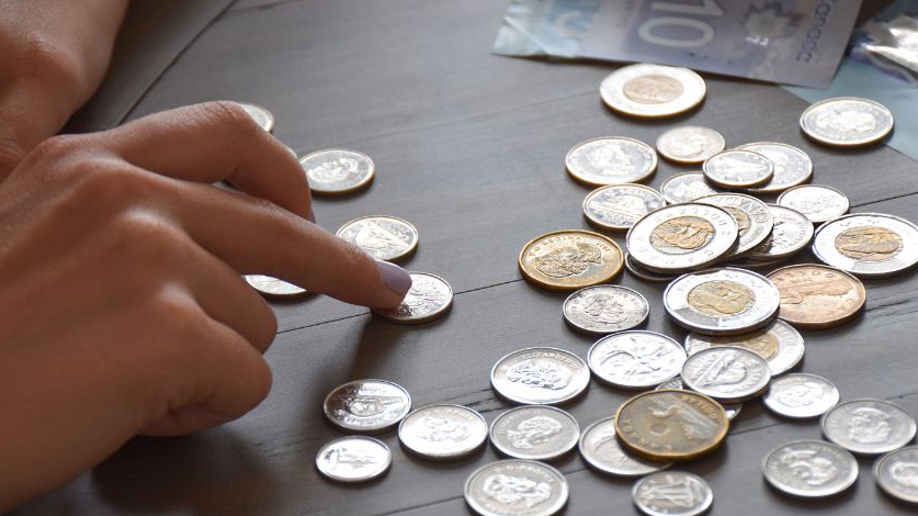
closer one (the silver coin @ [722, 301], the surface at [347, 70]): silver coin @ [722, 301]
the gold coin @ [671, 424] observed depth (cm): 42.4
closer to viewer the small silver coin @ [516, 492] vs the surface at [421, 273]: small silver coin @ [516, 492]
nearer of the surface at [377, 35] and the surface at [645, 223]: surface at [645, 223]
